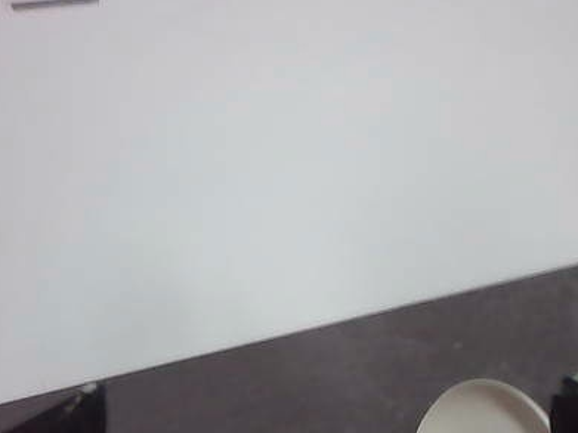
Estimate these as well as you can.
Along the camera's viewing axis, the spot at pixel (461, 0) is 0.83 m out.
Looking through the camera, the spot at pixel (62, 247) is about 0.81 m away.
The distance from the camera to the spot at pixel (321, 83) comes out to 0.82 m.
The depth of the spot at pixel (291, 269) is 0.91 m.
Looking through the camera, the spot at pixel (175, 237) is about 0.85 m away.
Along the camera's viewing axis, the spot at pixel (389, 303) is 0.98 m out.
The segment joining the spot at pixel (291, 269) and the spot at pixel (321, 83) has a length of 0.25 m.
